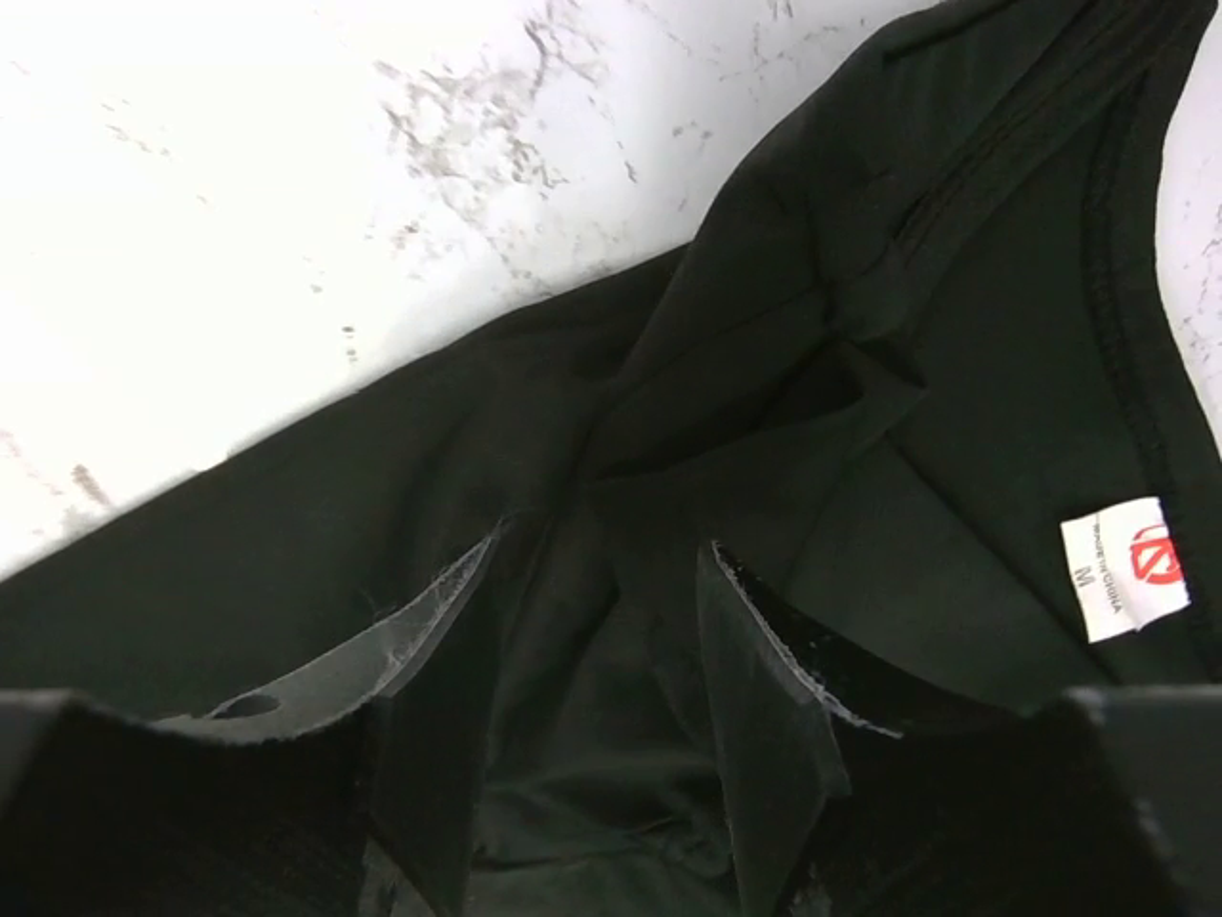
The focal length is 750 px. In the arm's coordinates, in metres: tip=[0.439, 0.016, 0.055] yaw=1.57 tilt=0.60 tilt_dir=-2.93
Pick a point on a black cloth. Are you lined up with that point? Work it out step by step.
Black cloth: pixel (902, 363)
Spot straight below the gripper: (616, 513)
Error right in the image ~ 0.062 m
Error up in the image ~ 0.036 m
Image right, in the arm's axes = (cos(yaw), sin(yaw)) = (cos(1.57), sin(1.57)) = (0.001, 1.000)
Image up, in the arm's axes = (-sin(yaw), cos(yaw)) = (-1.000, 0.001)
Move = error right * image right + error up * image up = 0.062 * (0.001, 1.000) + 0.036 * (-1.000, 0.001) = (-0.036, 0.062) m
Goal = tip + move = (0.439, 0.016) + (-0.036, 0.062) = (0.403, 0.078) m
Length of the move = sqrt((-0.036)**2 + 0.062**2) = 0.072 m
Lined up (within 0.02 m)? 0.072 >= 0.02, so no
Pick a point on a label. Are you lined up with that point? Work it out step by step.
Label: pixel (1121, 558)
Spot straight below the gripper: (616, 513)
Error right in the image ~ 0.118 m
Error up in the image ~ -0.009 m
Image right, in the arm's axes = (cos(yaw), sin(yaw)) = (cos(1.57), sin(1.57)) = (0.001, 1.000)
Image up, in the arm's axes = (-sin(yaw), cos(yaw)) = (-1.000, 0.001)
Move = error right * image right + error up * image up = 0.118 * (0.001, 1.000) + (-0.009) * (-1.000, 0.001) = (0.009, 0.118) m
Goal = tip + move = (0.439, 0.016) + (0.009, 0.118) = (0.448, 0.134) m
Length of the move = sqrt(0.009**2 + 0.118**2) = 0.118 m
Lined up (within 0.02 m)? 0.118 >= 0.02, so no
